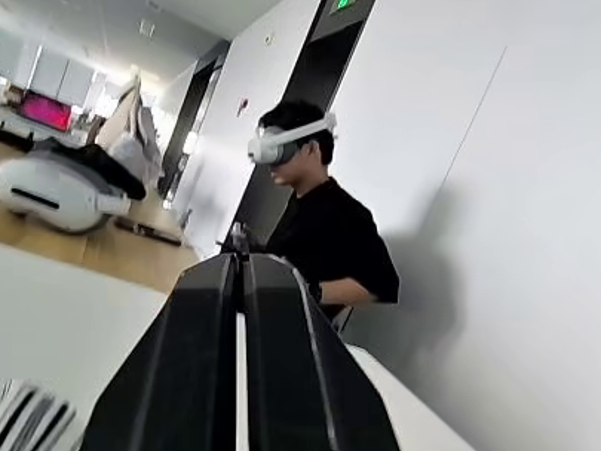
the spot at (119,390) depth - 0.060 m.
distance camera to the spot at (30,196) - 0.660 m.
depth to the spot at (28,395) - 0.276 m.
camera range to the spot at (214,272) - 0.083 m.
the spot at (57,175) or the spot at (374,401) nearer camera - The spot at (374,401).
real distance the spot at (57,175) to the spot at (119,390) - 0.723 m.
